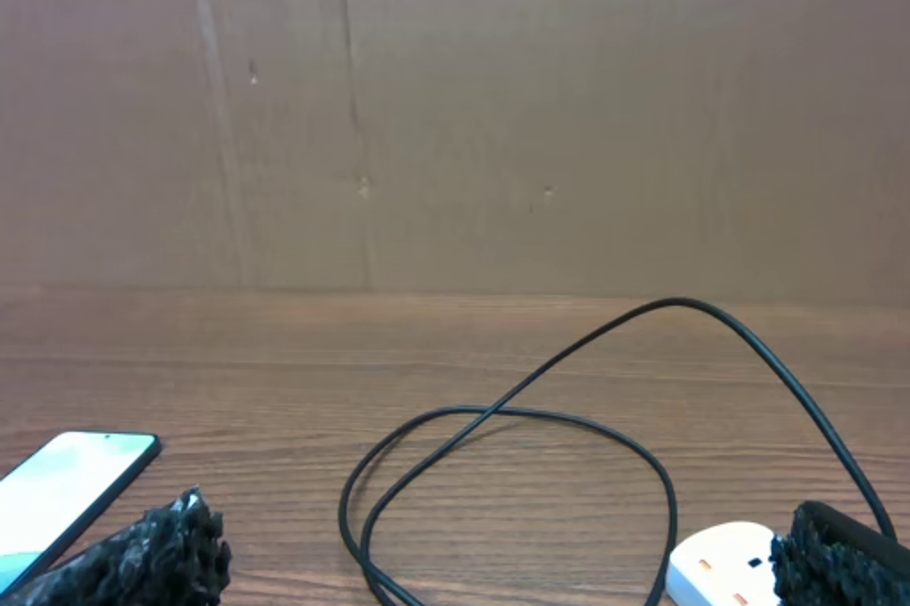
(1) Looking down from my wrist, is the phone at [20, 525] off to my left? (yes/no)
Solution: yes
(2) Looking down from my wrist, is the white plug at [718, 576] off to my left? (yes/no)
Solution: no
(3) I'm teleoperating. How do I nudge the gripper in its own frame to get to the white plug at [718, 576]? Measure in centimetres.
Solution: 10.0 to the right; 15.7 down; 12.8 forward
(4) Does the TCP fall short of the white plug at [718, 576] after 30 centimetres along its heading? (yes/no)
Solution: no
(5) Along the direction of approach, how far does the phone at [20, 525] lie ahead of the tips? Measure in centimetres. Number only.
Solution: 17.1
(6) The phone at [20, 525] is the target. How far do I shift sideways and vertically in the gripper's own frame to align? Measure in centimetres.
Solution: 27.8 to the left; 17.0 down
